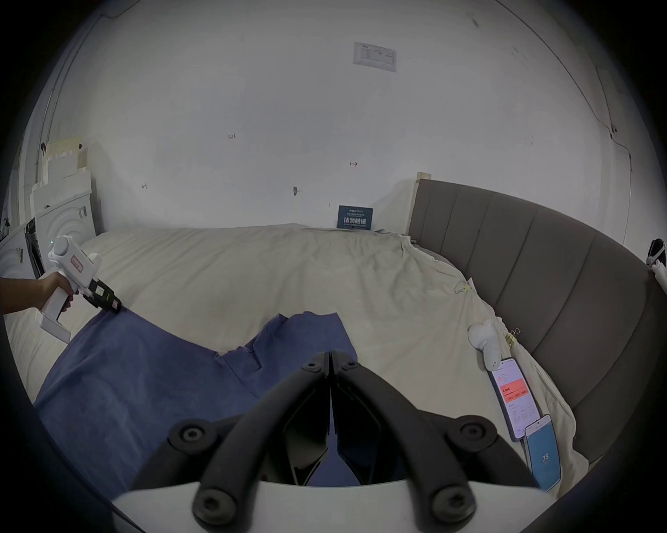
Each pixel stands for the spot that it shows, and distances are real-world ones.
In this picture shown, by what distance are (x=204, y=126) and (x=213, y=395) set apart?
1133 millimetres

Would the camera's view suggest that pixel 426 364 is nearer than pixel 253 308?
Yes

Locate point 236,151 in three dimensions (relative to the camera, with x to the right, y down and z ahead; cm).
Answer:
(-47.4, -56.5, 78.3)

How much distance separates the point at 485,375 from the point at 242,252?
0.722 meters

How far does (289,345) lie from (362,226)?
824 millimetres

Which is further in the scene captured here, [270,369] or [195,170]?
[195,170]

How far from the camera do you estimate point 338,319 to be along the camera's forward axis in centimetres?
36.7

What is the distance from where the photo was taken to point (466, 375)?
0.253m

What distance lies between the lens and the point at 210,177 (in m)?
0.819

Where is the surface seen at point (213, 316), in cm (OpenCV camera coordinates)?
(-23.9, 9.8, 33.7)

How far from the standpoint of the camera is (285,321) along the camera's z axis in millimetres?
344

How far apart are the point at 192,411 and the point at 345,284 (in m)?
0.410

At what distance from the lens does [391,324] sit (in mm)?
363

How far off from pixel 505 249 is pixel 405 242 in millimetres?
411

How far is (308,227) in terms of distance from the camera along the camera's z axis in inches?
36.94

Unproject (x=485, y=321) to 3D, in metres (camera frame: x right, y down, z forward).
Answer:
(0.310, 0.110, 0.316)

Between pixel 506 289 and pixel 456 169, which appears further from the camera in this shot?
pixel 456 169

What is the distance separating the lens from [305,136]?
79.1cm

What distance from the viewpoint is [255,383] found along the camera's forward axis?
22.9 centimetres

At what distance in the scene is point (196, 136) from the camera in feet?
2.317

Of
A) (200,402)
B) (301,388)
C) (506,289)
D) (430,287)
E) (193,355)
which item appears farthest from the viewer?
(430,287)

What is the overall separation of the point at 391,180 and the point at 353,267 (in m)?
0.609

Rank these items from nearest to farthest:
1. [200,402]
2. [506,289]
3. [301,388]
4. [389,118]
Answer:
[301,388] < [200,402] < [506,289] < [389,118]
